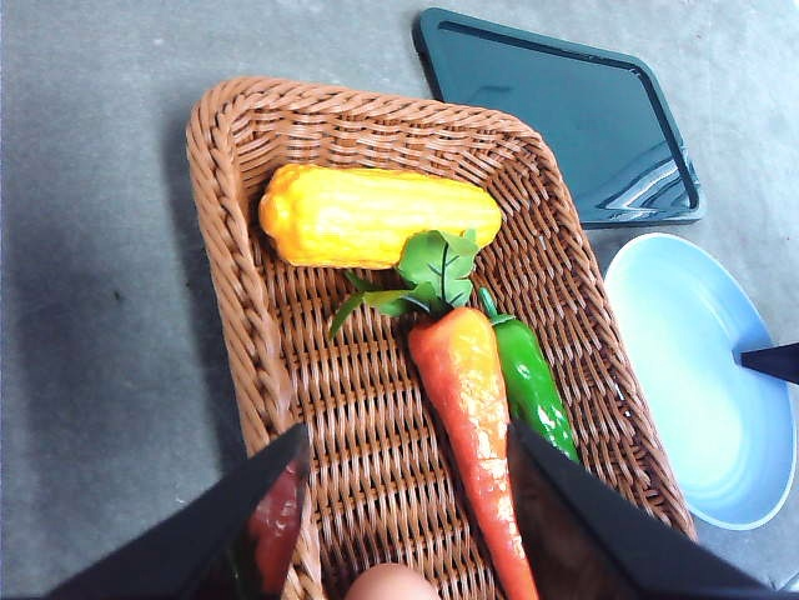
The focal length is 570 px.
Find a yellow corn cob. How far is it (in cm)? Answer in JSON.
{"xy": [328, 218], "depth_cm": 23.1}
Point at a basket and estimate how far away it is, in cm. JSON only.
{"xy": [387, 494], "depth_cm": 25.1}
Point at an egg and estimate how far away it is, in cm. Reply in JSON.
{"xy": [387, 581], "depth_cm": 21.1}
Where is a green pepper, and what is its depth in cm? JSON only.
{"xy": [533, 399], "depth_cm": 27.3}
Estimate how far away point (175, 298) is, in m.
0.25
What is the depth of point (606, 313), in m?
0.29
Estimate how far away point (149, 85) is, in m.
0.28
